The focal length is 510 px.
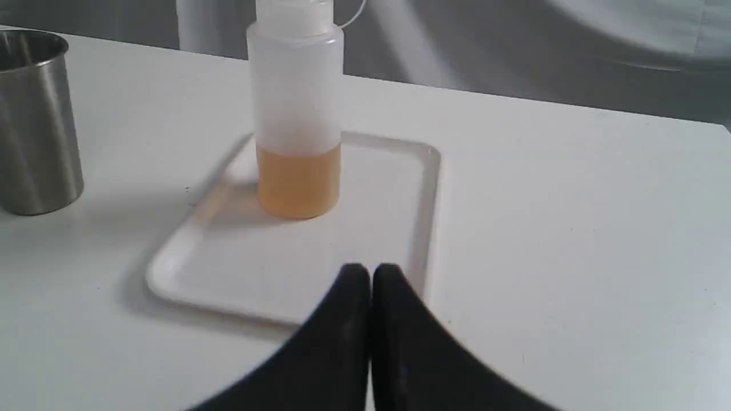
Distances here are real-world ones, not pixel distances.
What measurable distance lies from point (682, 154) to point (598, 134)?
9.1 centimetres

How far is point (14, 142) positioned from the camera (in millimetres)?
364

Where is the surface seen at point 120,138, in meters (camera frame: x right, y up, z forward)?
(-0.242, 0.054, 0.507)

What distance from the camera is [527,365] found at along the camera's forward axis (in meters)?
0.33

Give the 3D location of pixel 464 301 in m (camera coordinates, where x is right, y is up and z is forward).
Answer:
(0.070, -0.077, 0.365)

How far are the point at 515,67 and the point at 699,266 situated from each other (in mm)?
885

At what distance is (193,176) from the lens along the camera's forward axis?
18.26 inches

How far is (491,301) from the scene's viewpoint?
36.8 cm

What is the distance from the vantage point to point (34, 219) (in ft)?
1.30

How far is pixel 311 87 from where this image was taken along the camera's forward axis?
36.1 centimetres

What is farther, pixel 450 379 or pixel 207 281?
pixel 207 281

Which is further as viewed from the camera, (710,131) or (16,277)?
(710,131)

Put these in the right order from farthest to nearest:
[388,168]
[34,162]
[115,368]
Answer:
[388,168] → [34,162] → [115,368]

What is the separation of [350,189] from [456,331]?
0.18 m

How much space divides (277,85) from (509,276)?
0.736 ft

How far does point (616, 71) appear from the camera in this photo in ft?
3.94

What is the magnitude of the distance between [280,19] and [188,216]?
0.17 metres

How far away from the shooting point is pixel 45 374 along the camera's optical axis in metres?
0.29

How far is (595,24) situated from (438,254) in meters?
0.98

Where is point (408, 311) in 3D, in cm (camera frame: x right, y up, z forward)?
(0.8, -2.1, 9.2)

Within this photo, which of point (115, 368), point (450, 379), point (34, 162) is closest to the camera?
point (450, 379)

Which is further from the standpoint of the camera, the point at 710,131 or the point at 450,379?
the point at 710,131

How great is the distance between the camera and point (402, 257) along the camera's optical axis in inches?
15.74
